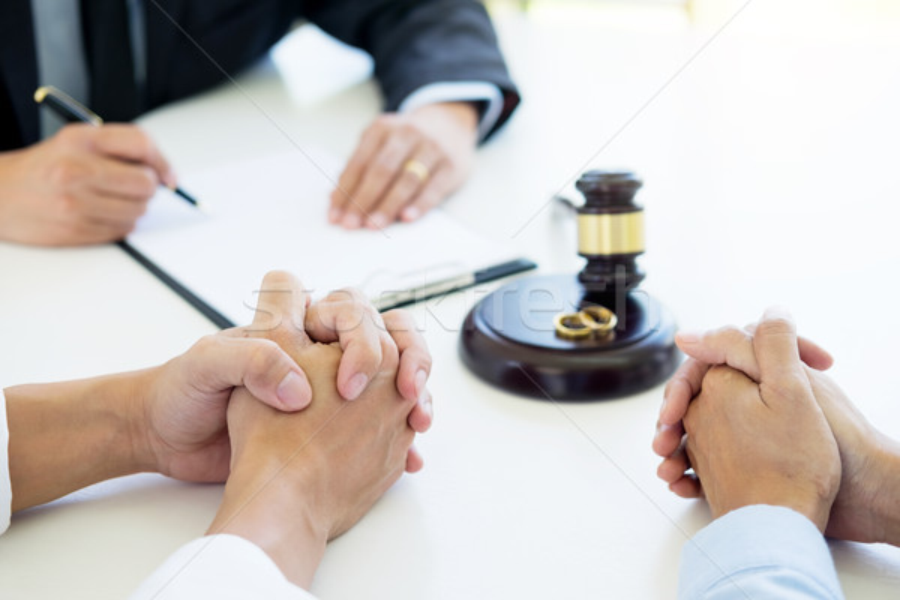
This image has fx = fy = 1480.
Set the gripper width for the black pen located at (84, 116): how wide is it?
I'd say 10 millimetres.

what is distance of the pair of gold rings located at (585, 323) to the camera
It's roughly 770 millimetres from the lens.

Please estimate the real-world length of the clipboard, taking its longest visible dimension.
255 millimetres end to end.

Guess how far the black pen located at (84, 116) is from the lens.
Somewhere near 1015 millimetres.

How far does the camera sit from the clipboard?
I'd say 917 millimetres.

What is the real-world size of the pair of gold rings located at (585, 323) at its longest?
I make the pair of gold rings located at (585, 323) about 33 millimetres.

